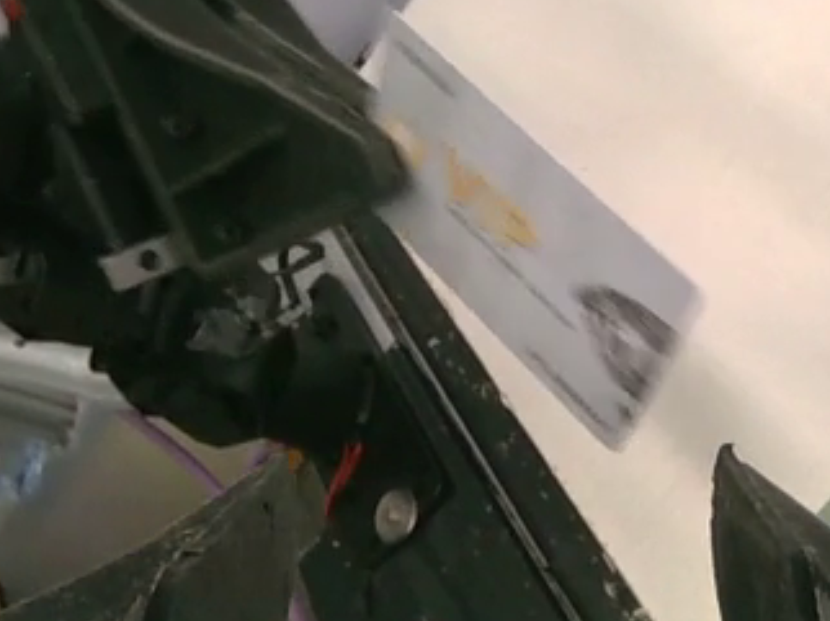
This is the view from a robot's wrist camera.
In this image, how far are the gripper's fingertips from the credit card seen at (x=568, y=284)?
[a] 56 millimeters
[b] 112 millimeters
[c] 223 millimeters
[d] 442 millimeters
a
